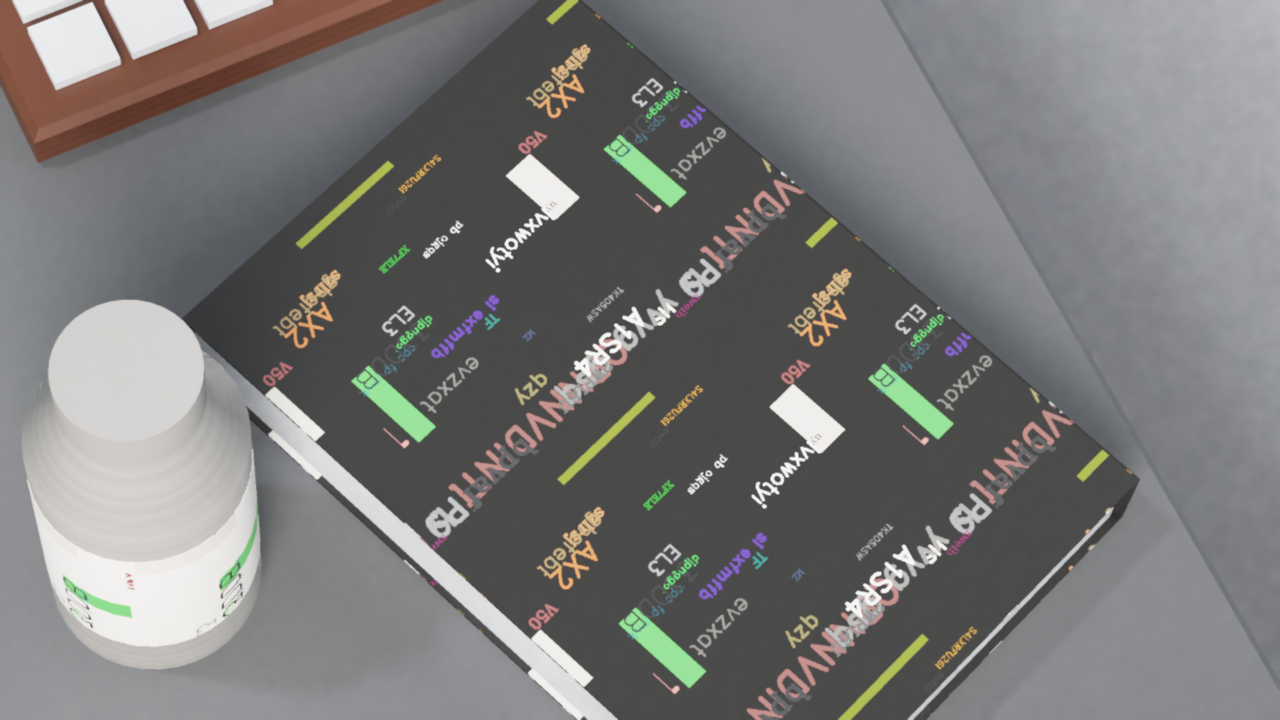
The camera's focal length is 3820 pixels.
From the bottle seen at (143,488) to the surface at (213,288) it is 12.3 cm.
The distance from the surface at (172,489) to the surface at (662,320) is 13.8 cm.
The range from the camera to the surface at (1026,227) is 162.8 cm.
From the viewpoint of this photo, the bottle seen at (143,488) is 75.2 cm away.
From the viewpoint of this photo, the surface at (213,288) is 86.8 cm away.
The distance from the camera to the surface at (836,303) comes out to 85.0 cm.
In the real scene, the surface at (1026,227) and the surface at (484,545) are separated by 83.6 cm, point to point.
